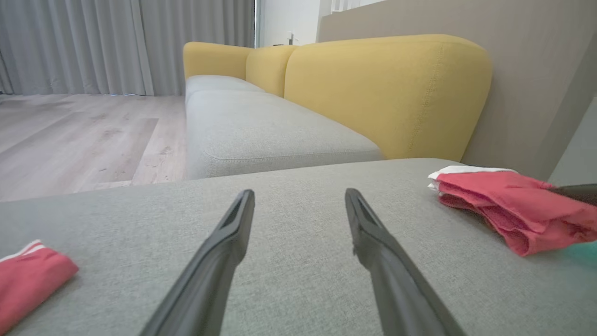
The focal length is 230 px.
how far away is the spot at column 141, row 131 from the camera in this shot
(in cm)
165.4 cm
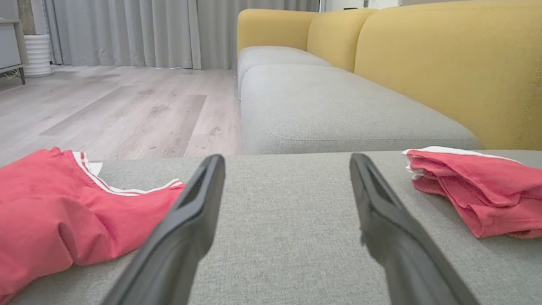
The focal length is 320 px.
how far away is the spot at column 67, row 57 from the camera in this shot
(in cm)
345.6 cm
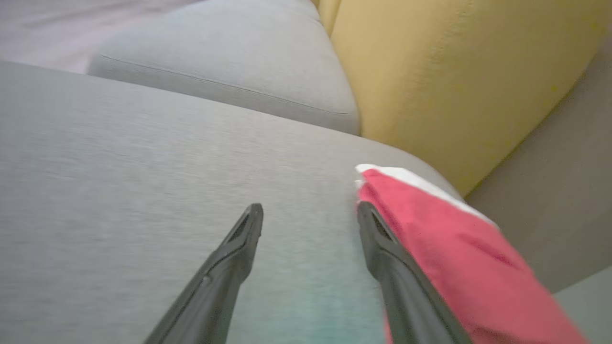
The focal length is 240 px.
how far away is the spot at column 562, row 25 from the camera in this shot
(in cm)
34.0 cm
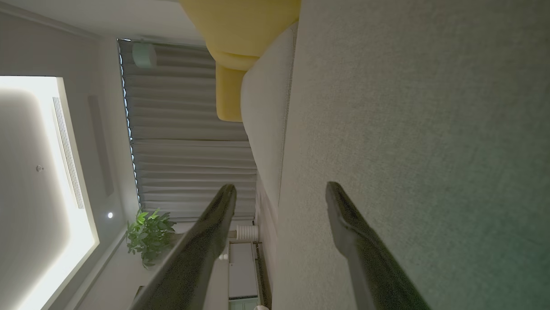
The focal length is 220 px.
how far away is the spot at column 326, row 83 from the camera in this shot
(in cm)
23.2 cm
